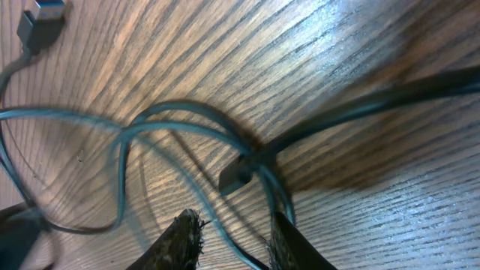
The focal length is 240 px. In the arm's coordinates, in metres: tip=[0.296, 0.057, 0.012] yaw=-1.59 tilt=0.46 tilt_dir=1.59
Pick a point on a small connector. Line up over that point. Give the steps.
Small connector: pixel (42, 19)
Going straight down, the gripper lands at: (259, 190)
Gap right in the image ~ -0.121 m
Gap up in the image ~ 0.072 m
Image right, in the arm's axes = (cos(yaw), sin(yaw)) = (cos(-1.59), sin(-1.59)) = (-0.019, -1.000)
Image up, in the arm's axes = (-sin(yaw), cos(yaw)) = (1.000, -0.019)
Move = gap right * image right + gap up * image up = -0.121 * (-0.019, -1.000) + 0.072 * (1.000, -0.019) = (0.074, 0.120) m
Target = tip + move = (0.296, 0.057) + (0.074, 0.120) = (0.370, 0.177) m
Length of the move = sqrt(0.074**2 + 0.120**2) = 0.141 m
Already lined up (within 0.02 m)? 0.141 >= 0.02, so no
